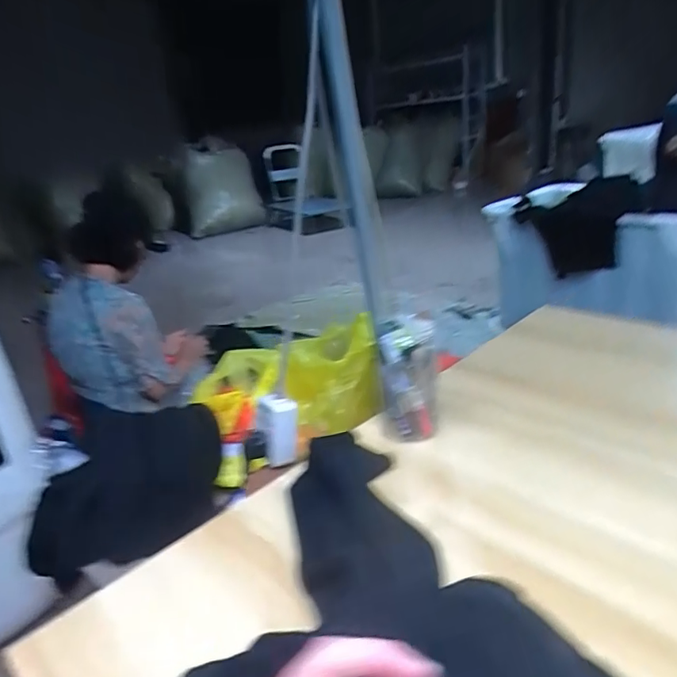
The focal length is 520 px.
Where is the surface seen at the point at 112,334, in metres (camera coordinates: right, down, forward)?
(-0.632, -0.012, 1.463)

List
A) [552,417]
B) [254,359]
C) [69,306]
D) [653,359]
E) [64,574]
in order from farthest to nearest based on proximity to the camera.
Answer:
[69,306]
[254,359]
[64,574]
[653,359]
[552,417]

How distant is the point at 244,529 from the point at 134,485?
1.452 feet

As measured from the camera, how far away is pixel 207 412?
96.8 centimetres

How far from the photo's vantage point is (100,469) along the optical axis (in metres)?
0.921

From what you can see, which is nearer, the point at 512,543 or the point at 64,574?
the point at 512,543

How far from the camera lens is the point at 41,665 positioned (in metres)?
0.441

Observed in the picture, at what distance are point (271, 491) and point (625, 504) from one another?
376 mm

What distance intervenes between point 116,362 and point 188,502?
2.400 ft

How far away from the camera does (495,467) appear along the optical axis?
0.603m

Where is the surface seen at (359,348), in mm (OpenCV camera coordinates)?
(31, 15, 781)

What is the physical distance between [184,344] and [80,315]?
39.0cm

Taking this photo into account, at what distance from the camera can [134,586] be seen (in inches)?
19.61

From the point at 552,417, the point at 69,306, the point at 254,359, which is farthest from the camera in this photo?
the point at 69,306

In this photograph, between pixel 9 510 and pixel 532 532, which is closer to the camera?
pixel 532 532

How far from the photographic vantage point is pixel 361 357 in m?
0.780

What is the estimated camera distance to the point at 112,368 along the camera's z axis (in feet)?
4.899

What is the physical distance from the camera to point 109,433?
3.175 ft

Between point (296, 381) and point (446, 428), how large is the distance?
296 millimetres

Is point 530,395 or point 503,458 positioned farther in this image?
point 530,395

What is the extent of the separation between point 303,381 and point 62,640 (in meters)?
0.506

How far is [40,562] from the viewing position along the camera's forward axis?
2.931 ft

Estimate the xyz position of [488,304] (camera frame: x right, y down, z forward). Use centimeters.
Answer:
(81.6, -18.3, 284.6)
